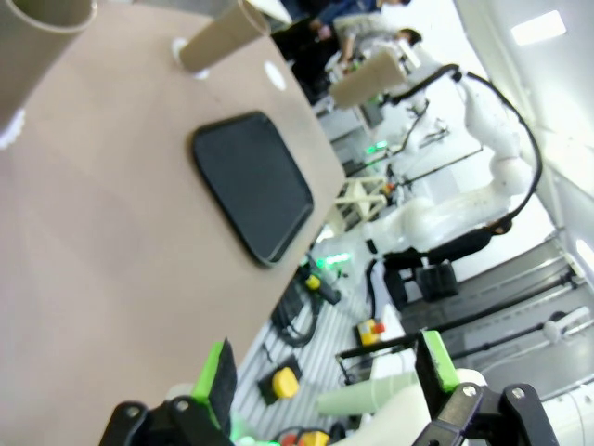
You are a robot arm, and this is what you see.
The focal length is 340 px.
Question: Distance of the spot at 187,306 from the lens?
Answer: Maybe 0.391 metres.

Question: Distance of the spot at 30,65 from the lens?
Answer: Maybe 0.171 metres.

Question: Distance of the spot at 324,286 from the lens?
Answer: Maybe 0.976 metres.

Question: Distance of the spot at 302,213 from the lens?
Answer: Maybe 0.762 metres.

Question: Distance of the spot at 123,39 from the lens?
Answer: Maybe 0.436 metres.

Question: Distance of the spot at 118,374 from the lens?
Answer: Maybe 0.277 metres.

